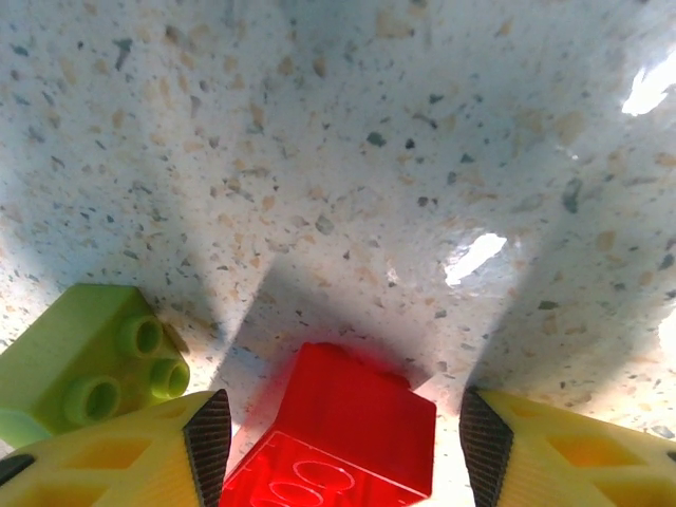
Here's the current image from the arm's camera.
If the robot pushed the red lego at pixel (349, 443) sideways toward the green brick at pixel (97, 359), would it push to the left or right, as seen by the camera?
left

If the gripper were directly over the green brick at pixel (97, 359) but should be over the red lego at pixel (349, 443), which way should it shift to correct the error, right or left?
right

